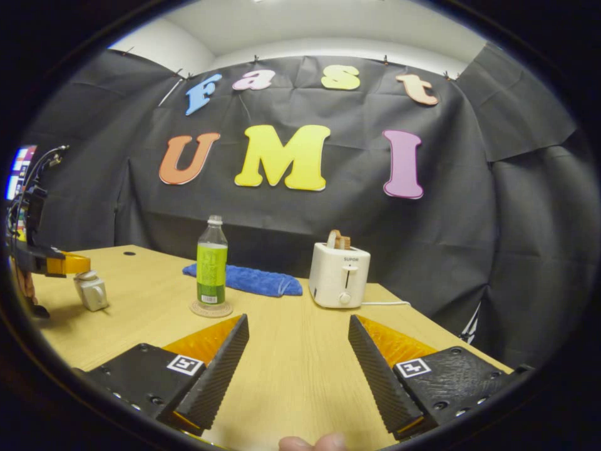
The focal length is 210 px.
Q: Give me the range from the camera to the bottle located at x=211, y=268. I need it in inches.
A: 13.6 inches.
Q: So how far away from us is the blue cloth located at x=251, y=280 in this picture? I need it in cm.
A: 55.2 centimetres.
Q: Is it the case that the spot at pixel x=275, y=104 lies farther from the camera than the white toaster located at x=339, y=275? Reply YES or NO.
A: YES.
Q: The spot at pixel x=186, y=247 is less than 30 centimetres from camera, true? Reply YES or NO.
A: NO.
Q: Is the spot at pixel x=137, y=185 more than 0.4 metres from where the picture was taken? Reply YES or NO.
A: YES.
